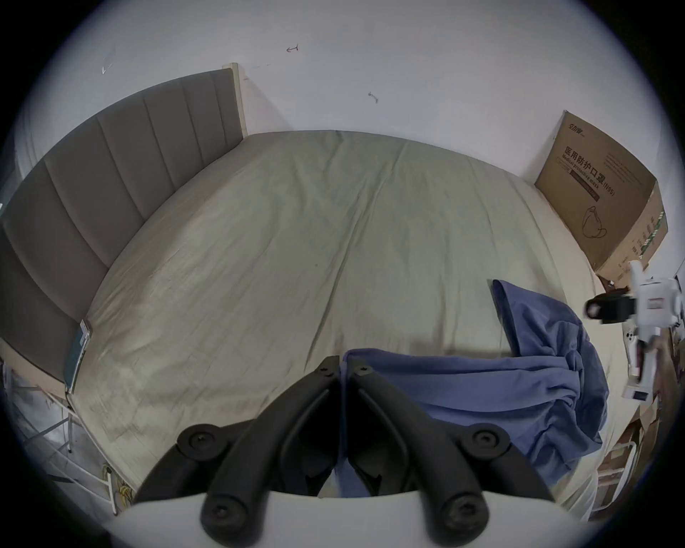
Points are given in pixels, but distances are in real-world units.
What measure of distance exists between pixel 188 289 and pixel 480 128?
3.651 feet

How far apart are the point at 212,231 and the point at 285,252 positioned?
0.558ft

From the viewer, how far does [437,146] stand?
0.716 m

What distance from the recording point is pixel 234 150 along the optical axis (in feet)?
2.012

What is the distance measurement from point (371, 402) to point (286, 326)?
17.8cm

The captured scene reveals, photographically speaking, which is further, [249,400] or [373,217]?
[373,217]

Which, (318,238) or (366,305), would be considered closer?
(366,305)

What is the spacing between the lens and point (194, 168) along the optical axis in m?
0.500

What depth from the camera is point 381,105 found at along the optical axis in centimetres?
62.5

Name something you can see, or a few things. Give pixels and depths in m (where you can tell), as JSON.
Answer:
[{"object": "shirt", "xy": [463, 385], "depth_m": 0.172}, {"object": "grey padded headboard", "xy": [92, 178]}]

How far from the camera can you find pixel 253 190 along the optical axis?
40.7cm

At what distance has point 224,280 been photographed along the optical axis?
0.263 meters

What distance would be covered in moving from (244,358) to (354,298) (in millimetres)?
152

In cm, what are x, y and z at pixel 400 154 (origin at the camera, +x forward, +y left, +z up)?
(57.1, -18.8, 39.3)

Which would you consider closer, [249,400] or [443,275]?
[249,400]

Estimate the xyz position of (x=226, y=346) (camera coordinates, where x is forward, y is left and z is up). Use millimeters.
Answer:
(207, 138, -86)

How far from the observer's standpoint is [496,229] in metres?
0.368

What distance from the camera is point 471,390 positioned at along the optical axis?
0.556 ft
